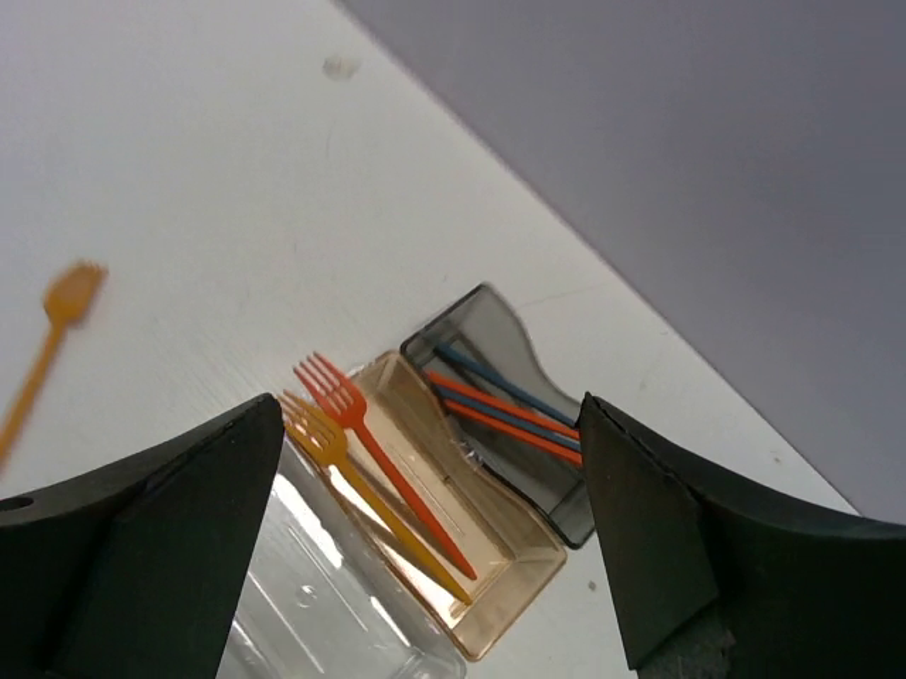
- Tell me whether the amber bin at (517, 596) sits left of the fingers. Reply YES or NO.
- NO.
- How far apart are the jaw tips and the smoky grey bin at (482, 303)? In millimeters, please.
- About 237 millimeters straight-line.
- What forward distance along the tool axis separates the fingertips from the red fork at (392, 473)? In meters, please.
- Close to 0.068 meters.
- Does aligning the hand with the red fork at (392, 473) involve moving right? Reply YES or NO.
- NO.
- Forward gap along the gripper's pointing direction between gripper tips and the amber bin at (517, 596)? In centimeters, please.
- 0.7 centimeters from the fingertips.
